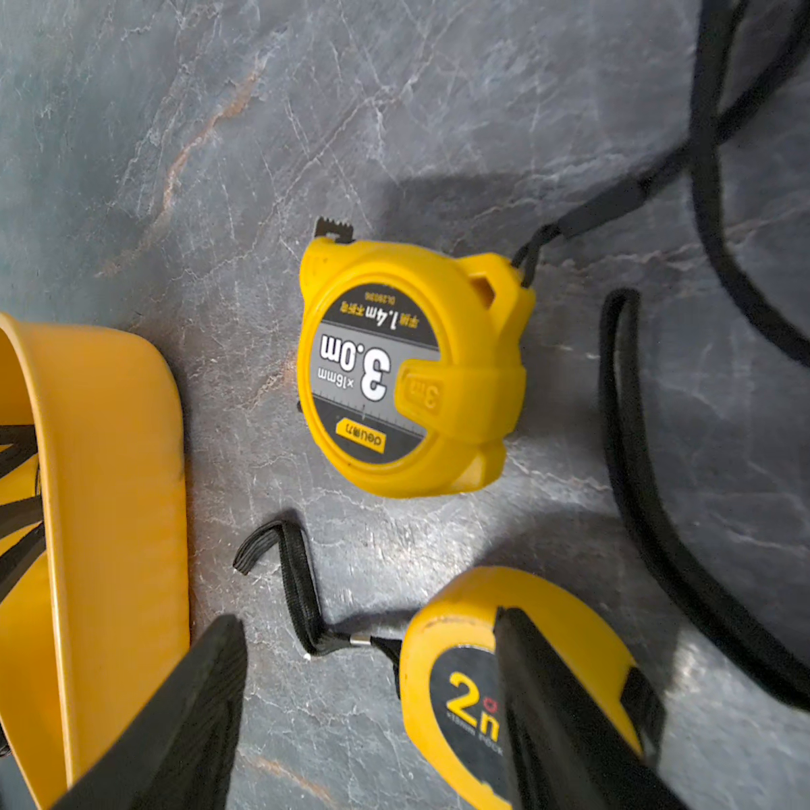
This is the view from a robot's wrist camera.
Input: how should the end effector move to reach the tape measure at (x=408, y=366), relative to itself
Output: 0.3 in to the right / 1.9 in up / 1.2 in forward
